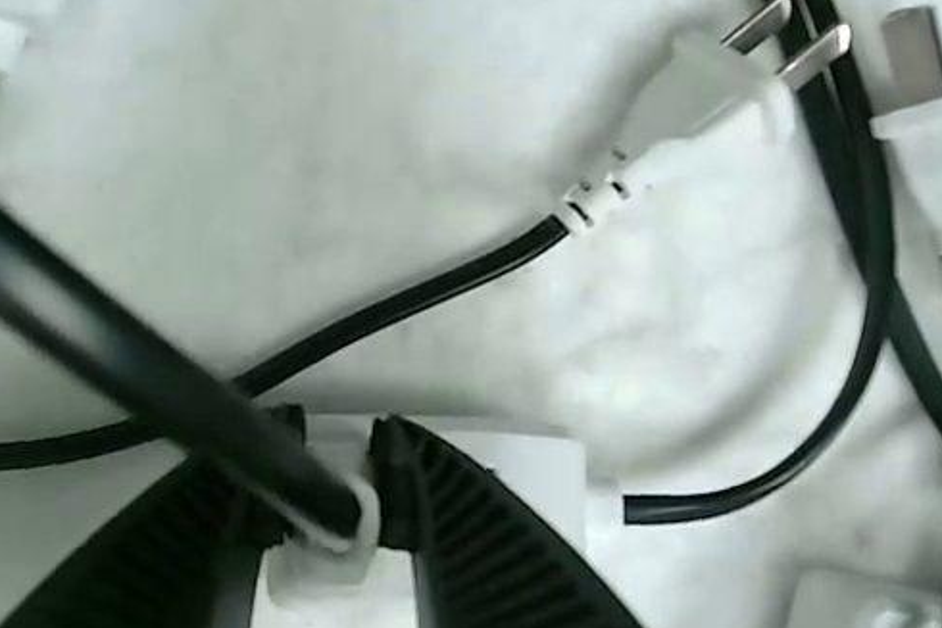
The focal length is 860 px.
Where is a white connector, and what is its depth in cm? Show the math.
Location: (712, 102)
Endpoints: (671, 47), (720, 155)
Span in pixels = sqrt((720 - 671)^2 + (155 - 47)^2) = 119 px
Physical span: about 2.0 cm
Distance = focal length * physical span / span in pixels = 860 * 2.0 / 119 = 14.5 cm
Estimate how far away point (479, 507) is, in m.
0.113
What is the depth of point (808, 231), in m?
0.153
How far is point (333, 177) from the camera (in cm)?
14.6
